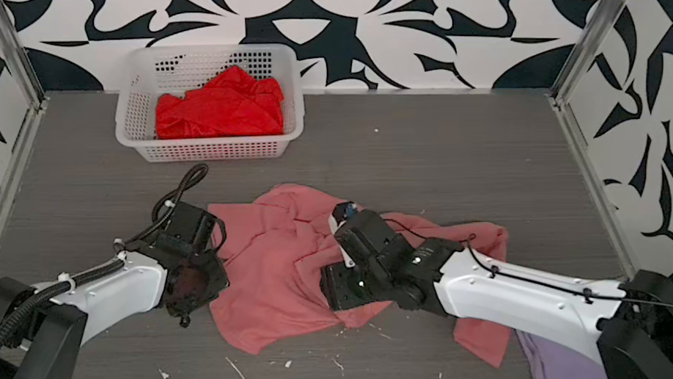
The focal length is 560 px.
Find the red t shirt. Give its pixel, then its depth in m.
(235, 103), 1.139 m
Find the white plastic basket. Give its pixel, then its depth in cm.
(176, 101), 118.8 cm
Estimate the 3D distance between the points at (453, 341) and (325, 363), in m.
0.21
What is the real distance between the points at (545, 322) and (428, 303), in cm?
13.8
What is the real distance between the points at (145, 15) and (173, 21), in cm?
5.7
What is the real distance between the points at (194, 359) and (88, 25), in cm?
69.4
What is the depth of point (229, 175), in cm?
109.0
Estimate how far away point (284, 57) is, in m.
1.18
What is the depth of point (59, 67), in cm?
122.9
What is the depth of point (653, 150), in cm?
99.0
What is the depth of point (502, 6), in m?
1.13
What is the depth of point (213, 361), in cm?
87.1
